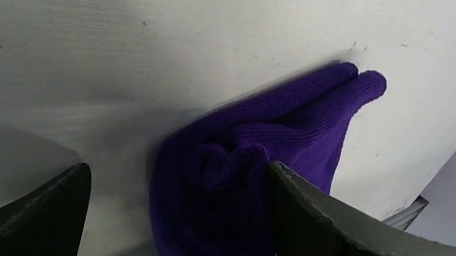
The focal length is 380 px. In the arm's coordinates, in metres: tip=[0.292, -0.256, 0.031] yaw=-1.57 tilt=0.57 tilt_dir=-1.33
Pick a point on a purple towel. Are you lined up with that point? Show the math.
Purple towel: at (209, 212)
Where the gripper would land: (152, 132)
Offset right in the picture ≈ 0.008 m
Offset up in the picture ≈ -0.024 m
Picture right, in the arm's axes = (cos(yaw), sin(yaw)) = (cos(-1.57), sin(-1.57)) = (0.001, -1.000)
Picture up, in the arm's axes = (-sin(yaw), cos(yaw)) = (1.000, 0.001)
Move = offset right * picture right + offset up * picture up = 0.008 * (0.001, -1.000) + (-0.024) * (1.000, 0.001) = (-0.024, -0.008) m
Goal = tip + move = (0.292, -0.256) + (-0.024, -0.008) = (0.268, -0.264) m
Distance to move = sqrt((-0.024)^2 + (-0.008)^2) = 0.025 m
Lined up (within 0.02 m)? 0.025 >= 0.02, so no
